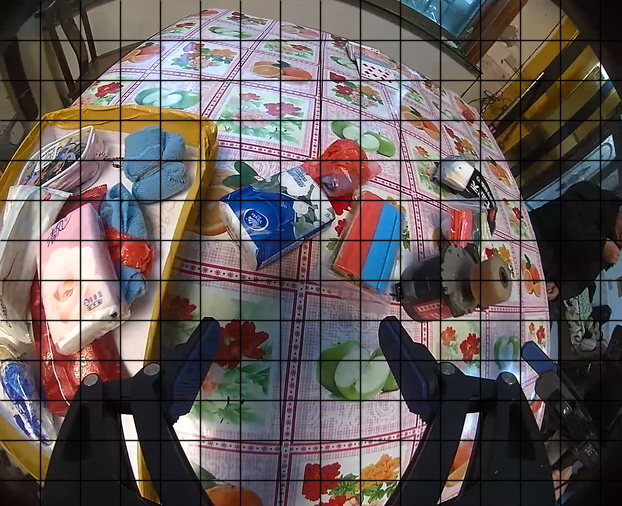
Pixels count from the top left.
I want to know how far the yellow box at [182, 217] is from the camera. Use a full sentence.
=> The range from the camera to the yellow box at [182, 217] is 0.129 metres.
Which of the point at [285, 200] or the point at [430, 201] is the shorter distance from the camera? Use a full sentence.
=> The point at [285, 200] and the point at [430, 201] differ in depth, and the closer of them is the point at [285, 200].
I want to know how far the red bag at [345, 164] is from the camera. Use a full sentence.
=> As far as I can tell, the red bag at [345, 164] is 0.191 metres from the camera.
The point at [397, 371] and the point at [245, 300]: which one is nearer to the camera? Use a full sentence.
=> Measured from the camera, the closer of the point at [397, 371] and the point at [245, 300] is the point at [397, 371].
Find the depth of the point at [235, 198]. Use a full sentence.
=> The camera is separated from the point at [235, 198] by 0.164 metres.
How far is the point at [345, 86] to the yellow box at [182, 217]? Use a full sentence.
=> Going straight from the point at [345, 86] to the yellow box at [182, 217] covers 0.335 metres.
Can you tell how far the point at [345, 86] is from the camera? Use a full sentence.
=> As far as I can tell, the point at [345, 86] is 0.307 metres from the camera.
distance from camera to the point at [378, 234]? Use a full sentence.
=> The distance between the lens and the point at [378, 234] is 0.191 metres.
